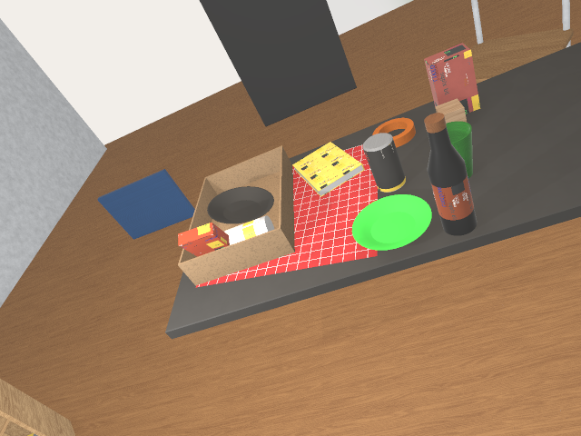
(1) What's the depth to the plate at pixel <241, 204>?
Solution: 1044 millimetres
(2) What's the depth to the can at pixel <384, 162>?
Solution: 844 millimetres
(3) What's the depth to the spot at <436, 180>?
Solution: 659 millimetres
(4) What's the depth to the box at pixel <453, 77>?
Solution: 947 millimetres
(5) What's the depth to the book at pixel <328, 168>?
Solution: 1050 millimetres
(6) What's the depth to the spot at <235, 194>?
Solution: 1069 millimetres
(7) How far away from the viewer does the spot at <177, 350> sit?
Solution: 1998 millimetres
